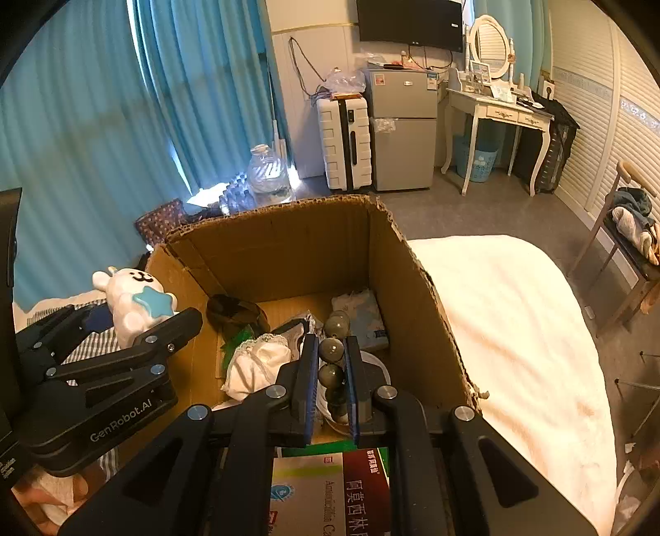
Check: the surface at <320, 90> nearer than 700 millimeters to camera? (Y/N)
N.
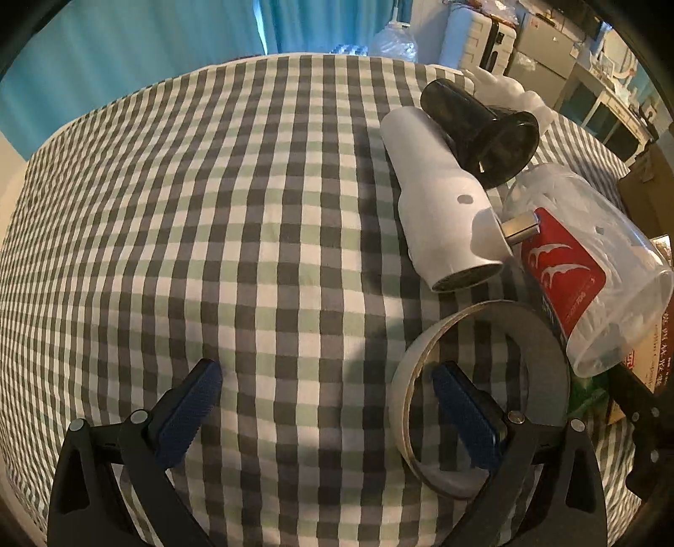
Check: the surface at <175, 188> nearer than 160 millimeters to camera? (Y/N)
Y.
